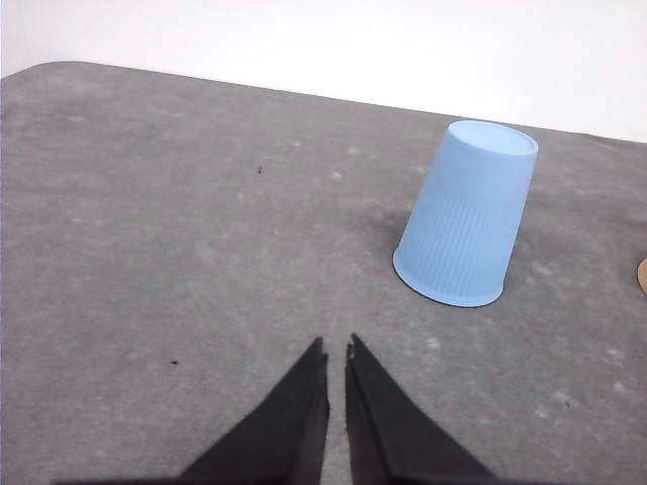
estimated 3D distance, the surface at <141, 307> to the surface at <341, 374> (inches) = 5.0
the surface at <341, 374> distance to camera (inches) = 10.1
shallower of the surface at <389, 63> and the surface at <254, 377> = surface at <254, 377>
